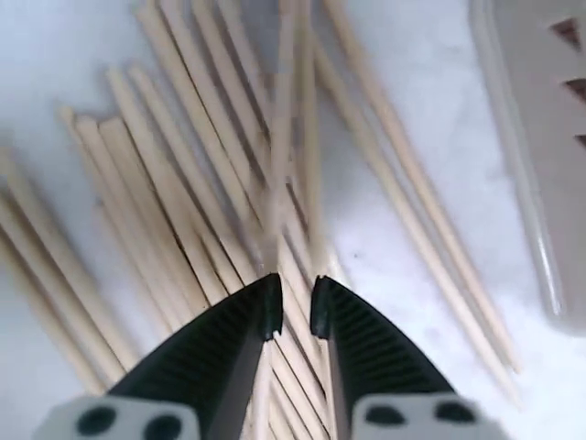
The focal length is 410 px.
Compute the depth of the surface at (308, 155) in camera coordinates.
Looks like 14.2 cm.
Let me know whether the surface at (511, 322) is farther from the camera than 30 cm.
no
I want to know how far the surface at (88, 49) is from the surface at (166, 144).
3.6 cm or so.
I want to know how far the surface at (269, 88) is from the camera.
It's about 13.6 cm away.
